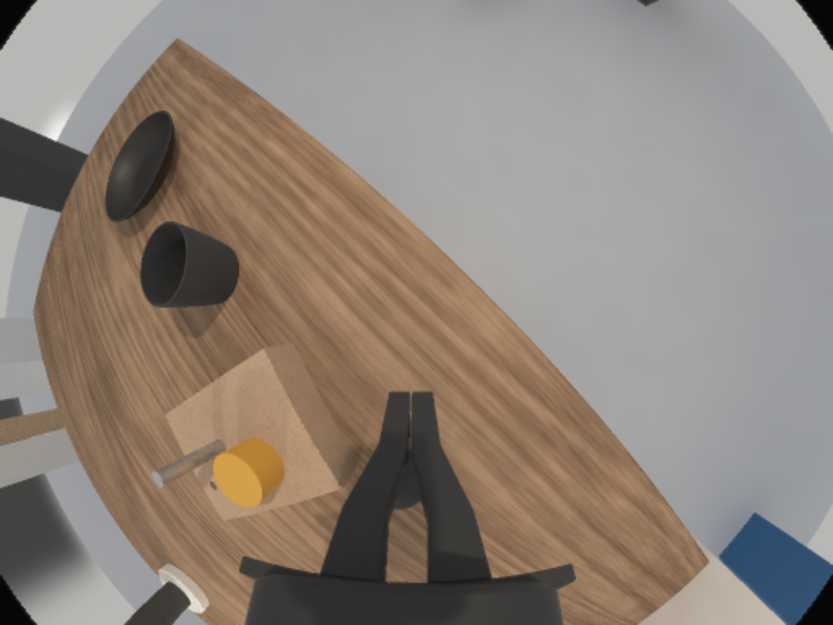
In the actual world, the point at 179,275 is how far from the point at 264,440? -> 0.152 m
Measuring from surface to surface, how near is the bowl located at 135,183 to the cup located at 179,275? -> 0.091 m
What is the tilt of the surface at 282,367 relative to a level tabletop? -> 89 deg
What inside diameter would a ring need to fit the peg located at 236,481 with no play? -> 0.038 m
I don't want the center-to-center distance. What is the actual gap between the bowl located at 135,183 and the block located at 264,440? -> 0.196 m
